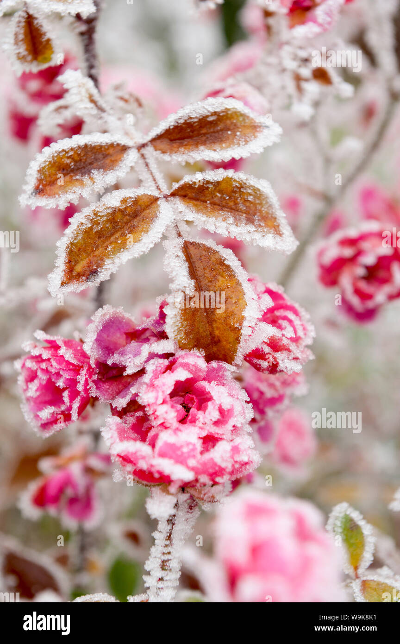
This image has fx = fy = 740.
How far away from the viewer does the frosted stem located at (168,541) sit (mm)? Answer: 177 mm
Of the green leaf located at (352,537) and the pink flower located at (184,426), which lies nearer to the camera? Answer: the pink flower
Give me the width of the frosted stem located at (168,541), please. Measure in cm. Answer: 0.7 cm
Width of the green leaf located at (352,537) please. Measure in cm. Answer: 1.0 cm
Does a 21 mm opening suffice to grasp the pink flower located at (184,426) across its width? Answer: no
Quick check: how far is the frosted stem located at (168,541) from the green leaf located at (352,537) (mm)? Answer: 56 mm
